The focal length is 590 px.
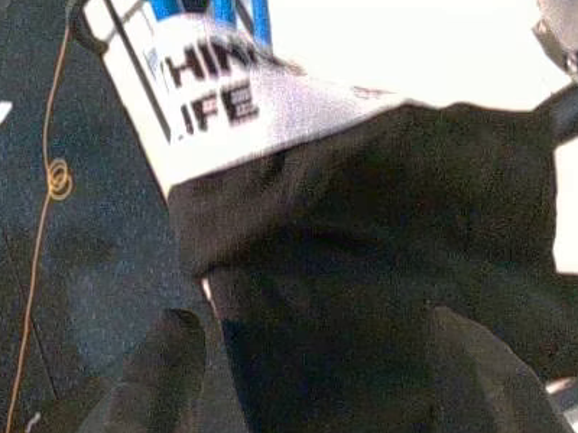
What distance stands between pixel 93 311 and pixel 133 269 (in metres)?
0.14

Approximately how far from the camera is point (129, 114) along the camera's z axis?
3.834ft

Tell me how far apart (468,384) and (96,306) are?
1.16 meters

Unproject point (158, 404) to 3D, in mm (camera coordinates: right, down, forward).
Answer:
(-16, 24, 71)

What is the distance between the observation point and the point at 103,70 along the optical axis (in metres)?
1.22

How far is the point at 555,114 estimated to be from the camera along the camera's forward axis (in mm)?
785

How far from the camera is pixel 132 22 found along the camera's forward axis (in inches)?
47.89

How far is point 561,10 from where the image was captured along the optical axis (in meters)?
0.42

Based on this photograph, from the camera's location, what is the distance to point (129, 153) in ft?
3.79

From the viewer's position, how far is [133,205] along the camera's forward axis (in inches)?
44.55

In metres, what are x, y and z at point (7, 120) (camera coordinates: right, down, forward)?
(-0.650, -0.222, 1.347)

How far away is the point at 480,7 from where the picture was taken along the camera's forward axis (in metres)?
0.86

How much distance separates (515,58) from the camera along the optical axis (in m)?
0.82

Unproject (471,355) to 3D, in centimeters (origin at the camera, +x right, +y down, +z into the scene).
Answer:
(2.6, 2.0, 8.3)
